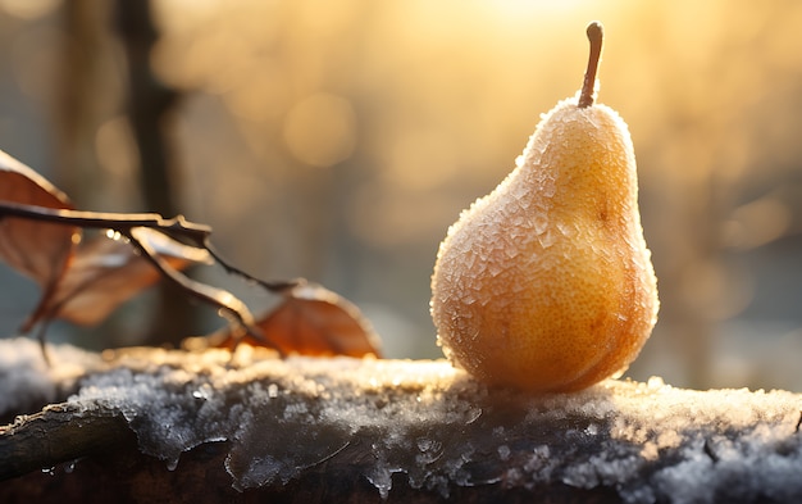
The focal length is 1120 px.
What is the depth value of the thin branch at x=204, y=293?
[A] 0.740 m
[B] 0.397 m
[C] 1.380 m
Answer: B
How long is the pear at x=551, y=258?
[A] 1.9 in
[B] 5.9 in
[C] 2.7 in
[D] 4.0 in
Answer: D
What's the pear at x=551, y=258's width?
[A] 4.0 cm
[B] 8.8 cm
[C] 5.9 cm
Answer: C
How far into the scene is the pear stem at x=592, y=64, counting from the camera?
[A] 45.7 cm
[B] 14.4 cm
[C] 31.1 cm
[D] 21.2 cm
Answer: C
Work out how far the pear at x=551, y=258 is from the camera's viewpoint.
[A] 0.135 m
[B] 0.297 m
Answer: B
